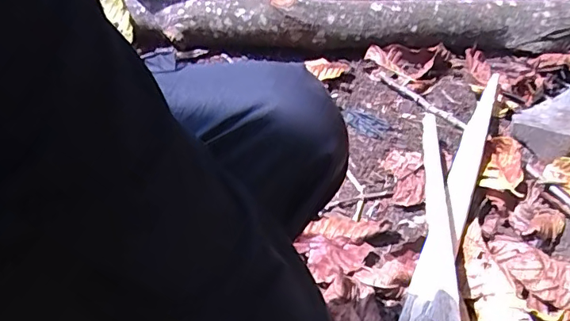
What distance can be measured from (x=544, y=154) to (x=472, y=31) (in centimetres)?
39.3

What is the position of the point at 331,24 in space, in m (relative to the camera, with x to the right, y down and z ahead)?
(0.113, -0.321, 1.195)

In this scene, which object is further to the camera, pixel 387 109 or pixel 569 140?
pixel 387 109

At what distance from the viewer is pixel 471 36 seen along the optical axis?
1.17 meters

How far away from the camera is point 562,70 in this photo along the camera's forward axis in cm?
105.6

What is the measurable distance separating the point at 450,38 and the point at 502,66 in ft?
0.45

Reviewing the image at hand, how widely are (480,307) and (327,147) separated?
1.413ft

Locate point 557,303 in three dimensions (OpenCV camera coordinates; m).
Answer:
(0.391, 0.205, 0.685)

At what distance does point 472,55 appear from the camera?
3.769ft

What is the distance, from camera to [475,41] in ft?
3.86

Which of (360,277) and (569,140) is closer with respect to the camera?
(360,277)

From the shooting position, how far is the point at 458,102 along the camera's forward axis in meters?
1.05

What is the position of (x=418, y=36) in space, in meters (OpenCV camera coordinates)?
(0.318, -0.292, 1.178)

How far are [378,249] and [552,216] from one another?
0.975 feet

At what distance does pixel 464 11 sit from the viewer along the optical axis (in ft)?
3.80

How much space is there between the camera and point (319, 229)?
0.79 m

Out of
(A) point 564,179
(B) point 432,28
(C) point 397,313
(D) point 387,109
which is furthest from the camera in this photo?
(B) point 432,28

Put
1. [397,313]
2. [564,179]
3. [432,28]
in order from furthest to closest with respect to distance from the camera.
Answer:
[432,28] → [564,179] → [397,313]

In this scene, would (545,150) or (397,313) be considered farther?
(545,150)

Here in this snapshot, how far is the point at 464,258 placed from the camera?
71.8cm

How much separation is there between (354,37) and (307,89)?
2.780ft

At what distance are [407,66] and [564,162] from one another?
17.63 inches

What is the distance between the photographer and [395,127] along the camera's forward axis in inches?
39.03
